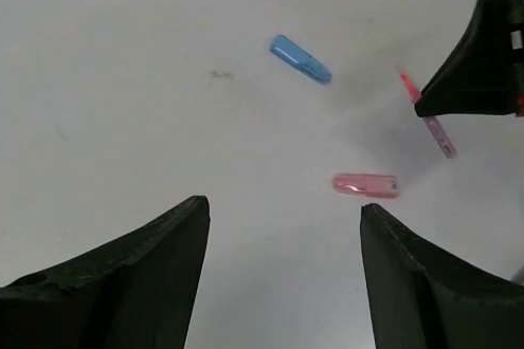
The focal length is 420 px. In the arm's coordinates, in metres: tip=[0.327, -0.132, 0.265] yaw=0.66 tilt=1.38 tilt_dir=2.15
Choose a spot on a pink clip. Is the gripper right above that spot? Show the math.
Pink clip: pixel (364, 184)
Spot straight below the gripper: (176, 305)
Error right in the image: about 0.189 m
Error up in the image: about 0.144 m
Image right, in the arm's axes = (cos(yaw), sin(yaw)) = (cos(0.66), sin(0.66)) = (0.790, 0.613)
Image up, in the arm's axes = (-sin(yaw), cos(yaw)) = (-0.613, 0.790)
Move = error right * image right + error up * image up = 0.189 * (0.790, 0.613) + 0.144 * (-0.613, 0.790) = (0.061, 0.230) m
Goal = tip + move = (0.327, -0.132) + (0.061, 0.230) = (0.388, 0.098) m
Distance to move = sqrt(0.061^2 + 0.230^2) = 0.238 m
Lined up (within 0.02 m)? 0.238 >= 0.02, so no
